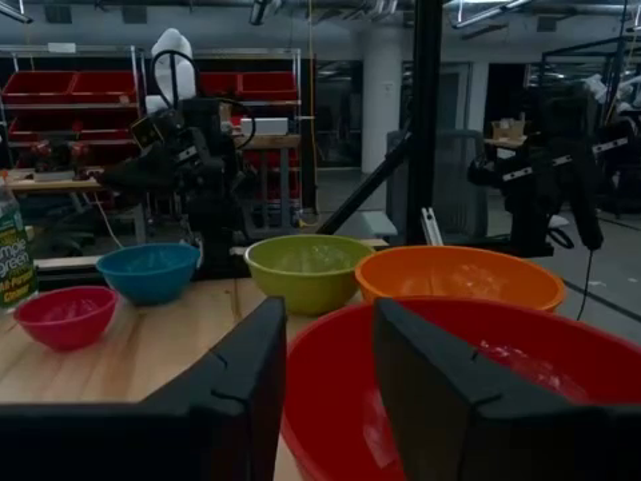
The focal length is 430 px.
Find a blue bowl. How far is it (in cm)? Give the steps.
Location: (150, 278)
Opposite edges: (106, 280), (193, 269)
Apparent size = √((193 - 106)² + (280 - 269)²) = 88 px
Physical size ≈ 12.2 cm
Depth = focal length × physical size / apparent size = 430 × 12.2 / 88 = 59.6 cm
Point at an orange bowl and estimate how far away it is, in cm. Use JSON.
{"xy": [446, 271], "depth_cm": 52.6}
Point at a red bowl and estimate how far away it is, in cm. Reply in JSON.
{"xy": [84, 302], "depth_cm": 57.6}
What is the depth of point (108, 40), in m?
4.39
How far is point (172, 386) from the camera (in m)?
0.06
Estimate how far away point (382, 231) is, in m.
1.67
